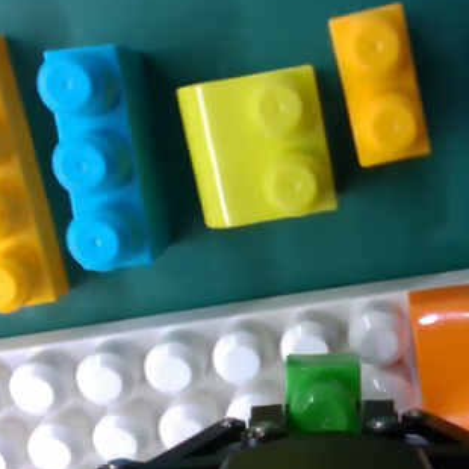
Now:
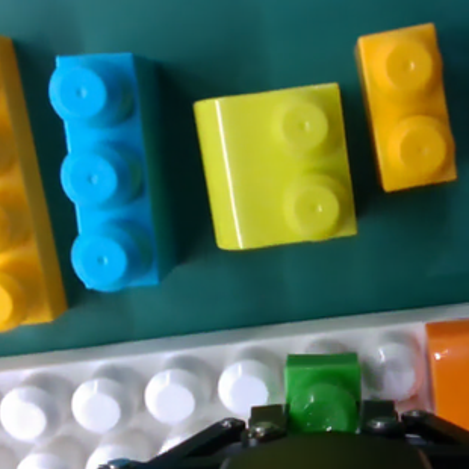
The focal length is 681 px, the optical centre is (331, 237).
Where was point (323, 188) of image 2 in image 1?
[300, 166]
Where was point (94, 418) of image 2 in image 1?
[98, 390]
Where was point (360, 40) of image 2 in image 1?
[331, 22]
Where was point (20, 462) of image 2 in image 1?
[32, 433]
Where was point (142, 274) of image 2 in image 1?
[135, 254]
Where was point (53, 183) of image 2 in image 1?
[49, 172]
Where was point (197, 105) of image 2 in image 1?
[180, 91]
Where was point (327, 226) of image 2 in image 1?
[306, 202]
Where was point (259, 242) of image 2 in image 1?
[244, 220]
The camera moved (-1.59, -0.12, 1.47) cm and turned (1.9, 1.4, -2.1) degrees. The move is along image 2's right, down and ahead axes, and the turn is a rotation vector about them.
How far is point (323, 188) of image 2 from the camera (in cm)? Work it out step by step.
Same point in image 1: (300, 166)
Lens distortion: small
Corrected for the turn = (300, 166) rotated by (-1.9, -1.4, 2.1) degrees = (286, 187)
Shift in x = 286 - 323 = -37 px
Pixels from centre = 286 - 331 = -45 px
Depth = (focal length * move right - pixels from centre * move ahead) / shift = (681 * (-1.59) - (-45) * 1.47) / (-37) = (-1082.79 - (-66.15)) / (-37) = -1016.64 / (-37) = 27.5 cm
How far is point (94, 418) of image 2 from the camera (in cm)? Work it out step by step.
Same point in image 1: (98, 390)
Lens distortion: small
Corrected for the turn = (98, 390) rotated by (-1.9, -1.4, 2.1) degrees = (71, 406)
Shift in x = 71 - 94 = -23 px
Pixels from centre = 71 - 331 = -260 px
Depth = (focal length * move right - pixels from centre * move ahead) / shift = (681 * (-1.59) - (-260) * 1.47) / (-23) = (-1082.79 - (-382.2)) / (-23) = -700.59 / (-23) = 30.5 cm
